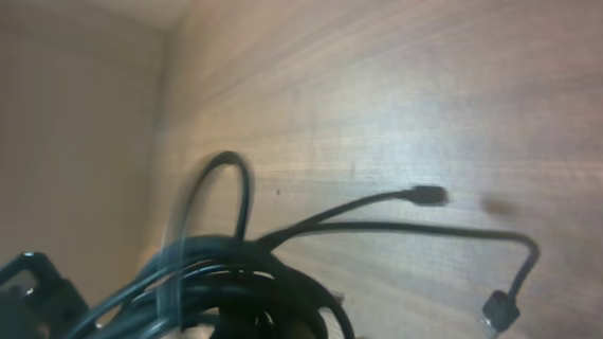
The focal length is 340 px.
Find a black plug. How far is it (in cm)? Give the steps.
Pixel: (499, 310)
Opposite edges: (484, 328), (510, 299)
Apparent span = sqrt((510 - 484)^2 + (328 - 299)^2) = 39 px
Actual span: about 2.3 cm
Depth = focal length * actual span / apparent span = 340 * 2.3 / 39 = 20.1 cm
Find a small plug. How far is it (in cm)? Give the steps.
Pixel: (424, 195)
Opposite edges: (405, 195), (446, 195)
Apparent span = 446 - 405 = 41 px
Actual span: about 2.9 cm
Depth = focal length * actual span / apparent span = 340 * 2.9 / 41 = 24.0 cm
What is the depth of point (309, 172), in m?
0.353
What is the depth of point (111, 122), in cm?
84.5
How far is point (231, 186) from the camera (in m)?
0.497
